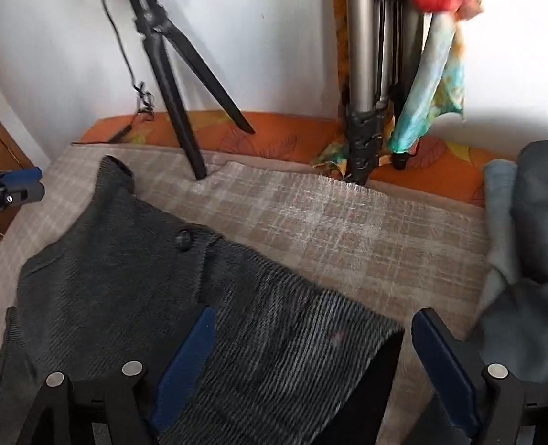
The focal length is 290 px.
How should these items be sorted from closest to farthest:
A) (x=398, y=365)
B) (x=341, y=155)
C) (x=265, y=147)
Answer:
(x=398, y=365) < (x=341, y=155) < (x=265, y=147)

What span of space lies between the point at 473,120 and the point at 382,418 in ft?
0.812

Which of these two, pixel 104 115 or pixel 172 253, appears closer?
pixel 172 253

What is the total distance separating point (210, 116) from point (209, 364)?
0.320 metres

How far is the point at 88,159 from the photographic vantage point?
0.466 meters

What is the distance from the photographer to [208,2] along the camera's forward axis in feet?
0.797

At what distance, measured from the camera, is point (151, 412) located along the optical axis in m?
0.058

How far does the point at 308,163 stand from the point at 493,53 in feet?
0.642

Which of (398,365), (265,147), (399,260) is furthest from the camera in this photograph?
(265,147)

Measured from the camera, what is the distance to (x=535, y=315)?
9.3 cm

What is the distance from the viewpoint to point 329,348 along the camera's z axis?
5.72 inches

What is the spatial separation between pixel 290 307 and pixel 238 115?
0.220m

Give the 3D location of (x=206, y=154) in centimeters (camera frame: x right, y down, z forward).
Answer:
(-8.0, -7.9, 33.0)

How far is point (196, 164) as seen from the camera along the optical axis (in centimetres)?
28.7

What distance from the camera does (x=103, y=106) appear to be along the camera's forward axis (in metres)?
0.528

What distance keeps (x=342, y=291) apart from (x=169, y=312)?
12.7 cm

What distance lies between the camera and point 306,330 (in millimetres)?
156

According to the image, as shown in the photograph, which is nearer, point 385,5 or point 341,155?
point 385,5

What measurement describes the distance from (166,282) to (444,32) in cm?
25.8

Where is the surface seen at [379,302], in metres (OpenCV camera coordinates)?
(0.069, 0.053, 0.179)

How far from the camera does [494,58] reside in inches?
5.98

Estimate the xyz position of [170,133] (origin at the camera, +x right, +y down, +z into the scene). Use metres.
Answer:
(-0.153, -0.128, 0.396)

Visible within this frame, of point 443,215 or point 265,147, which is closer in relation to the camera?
point 443,215
